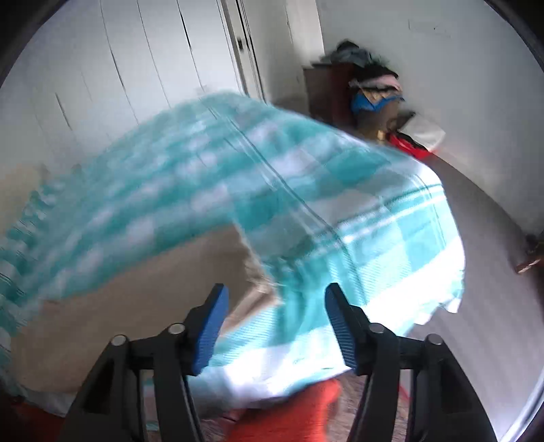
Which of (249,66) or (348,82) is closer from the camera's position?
(348,82)

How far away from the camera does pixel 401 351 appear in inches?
2.45

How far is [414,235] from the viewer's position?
207 mm

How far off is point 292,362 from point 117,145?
1813 mm

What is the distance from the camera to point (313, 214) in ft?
0.861

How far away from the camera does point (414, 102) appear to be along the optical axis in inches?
41.16

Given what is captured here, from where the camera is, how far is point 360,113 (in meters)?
1.292

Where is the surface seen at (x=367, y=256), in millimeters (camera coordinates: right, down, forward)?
(93, 23, 197)

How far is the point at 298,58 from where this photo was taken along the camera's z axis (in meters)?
2.114

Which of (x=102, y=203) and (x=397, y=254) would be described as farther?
(x=102, y=203)

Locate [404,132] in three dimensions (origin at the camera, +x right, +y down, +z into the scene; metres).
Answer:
(0.858, -0.679, 1.079)

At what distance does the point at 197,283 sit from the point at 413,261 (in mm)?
250

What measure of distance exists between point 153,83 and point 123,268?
2.206 meters

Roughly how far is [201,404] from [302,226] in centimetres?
25.0

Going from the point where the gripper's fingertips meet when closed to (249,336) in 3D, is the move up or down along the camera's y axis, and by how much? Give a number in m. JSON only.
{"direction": "down", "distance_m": 0.058}

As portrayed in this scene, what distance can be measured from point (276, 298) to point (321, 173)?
246mm

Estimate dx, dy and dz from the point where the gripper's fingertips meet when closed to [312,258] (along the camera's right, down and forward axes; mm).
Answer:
(36, -12, 75)

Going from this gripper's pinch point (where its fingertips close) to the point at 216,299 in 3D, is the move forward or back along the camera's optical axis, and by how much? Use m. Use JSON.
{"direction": "back", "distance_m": 0.028}

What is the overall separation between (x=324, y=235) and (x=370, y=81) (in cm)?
156.8

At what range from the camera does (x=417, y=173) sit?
9.52 inches

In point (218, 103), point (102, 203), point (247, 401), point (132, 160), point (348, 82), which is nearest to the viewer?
point (247, 401)

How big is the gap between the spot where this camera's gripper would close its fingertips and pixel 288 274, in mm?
68

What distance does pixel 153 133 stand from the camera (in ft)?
3.080

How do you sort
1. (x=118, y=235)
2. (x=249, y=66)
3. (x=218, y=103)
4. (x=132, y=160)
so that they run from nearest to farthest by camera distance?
(x=118, y=235) → (x=132, y=160) → (x=218, y=103) → (x=249, y=66)

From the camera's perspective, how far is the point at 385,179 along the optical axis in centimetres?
25.5

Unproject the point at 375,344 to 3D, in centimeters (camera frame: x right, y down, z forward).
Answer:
(3.8, 4.2, 6.5)

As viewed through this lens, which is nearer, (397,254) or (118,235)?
(397,254)
